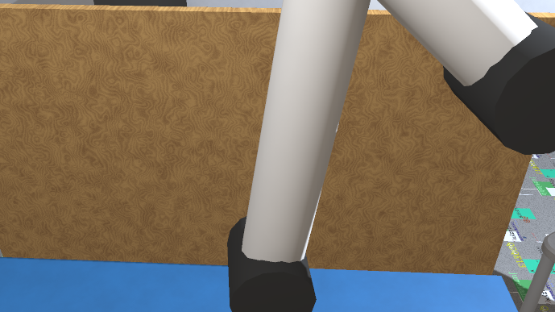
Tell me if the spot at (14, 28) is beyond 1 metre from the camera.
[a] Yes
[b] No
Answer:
[b]
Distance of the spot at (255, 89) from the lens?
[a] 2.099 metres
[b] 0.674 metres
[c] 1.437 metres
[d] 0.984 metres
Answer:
[b]
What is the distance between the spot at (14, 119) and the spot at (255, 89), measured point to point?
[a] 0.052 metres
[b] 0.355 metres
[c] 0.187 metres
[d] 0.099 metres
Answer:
[b]
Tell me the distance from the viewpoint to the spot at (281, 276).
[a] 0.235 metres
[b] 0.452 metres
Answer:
[b]
